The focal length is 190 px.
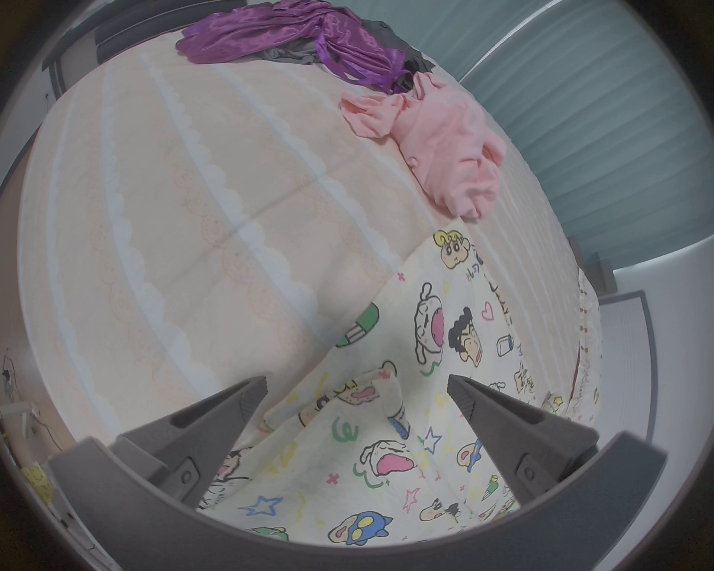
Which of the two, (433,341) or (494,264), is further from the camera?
(494,264)

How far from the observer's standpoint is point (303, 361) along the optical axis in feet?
0.36

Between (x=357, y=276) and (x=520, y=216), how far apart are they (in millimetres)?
440

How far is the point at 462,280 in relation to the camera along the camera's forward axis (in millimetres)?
172

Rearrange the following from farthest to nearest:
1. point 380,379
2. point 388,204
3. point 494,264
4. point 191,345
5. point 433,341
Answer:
1. point 494,264
2. point 388,204
3. point 433,341
4. point 380,379
5. point 191,345

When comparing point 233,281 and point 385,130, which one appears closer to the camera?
point 233,281

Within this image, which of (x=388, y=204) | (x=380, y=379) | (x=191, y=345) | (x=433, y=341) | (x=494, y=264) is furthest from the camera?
(x=494, y=264)

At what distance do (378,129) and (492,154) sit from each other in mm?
163

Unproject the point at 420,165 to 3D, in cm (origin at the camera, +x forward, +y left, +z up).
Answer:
(18.8, -7.2, 13.3)

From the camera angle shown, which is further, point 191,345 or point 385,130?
point 385,130

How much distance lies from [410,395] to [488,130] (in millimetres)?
316

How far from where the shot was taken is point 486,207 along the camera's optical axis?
0.18 m

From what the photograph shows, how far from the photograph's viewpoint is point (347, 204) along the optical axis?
150 mm

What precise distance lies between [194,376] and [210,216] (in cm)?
10.0

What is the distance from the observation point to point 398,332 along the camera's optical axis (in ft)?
0.45

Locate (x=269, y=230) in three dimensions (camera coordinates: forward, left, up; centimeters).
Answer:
(12.0, 5.8, 3.7)

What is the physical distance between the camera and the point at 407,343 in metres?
0.14

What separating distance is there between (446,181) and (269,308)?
20.7 cm

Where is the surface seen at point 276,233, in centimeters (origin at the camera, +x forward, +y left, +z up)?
(12.2, 5.3, 3.5)

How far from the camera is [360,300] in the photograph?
0.14 m

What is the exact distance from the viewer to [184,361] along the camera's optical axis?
0.270ft

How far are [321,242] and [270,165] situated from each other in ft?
0.25

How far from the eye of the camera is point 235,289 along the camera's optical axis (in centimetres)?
10.5
